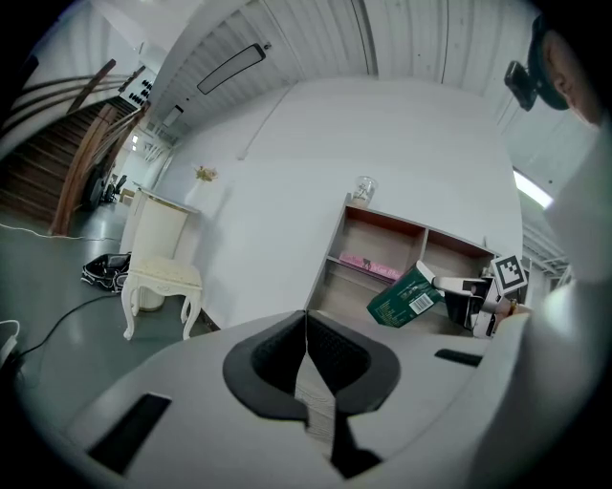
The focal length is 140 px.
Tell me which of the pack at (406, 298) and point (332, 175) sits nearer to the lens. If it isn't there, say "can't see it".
the pack at (406, 298)

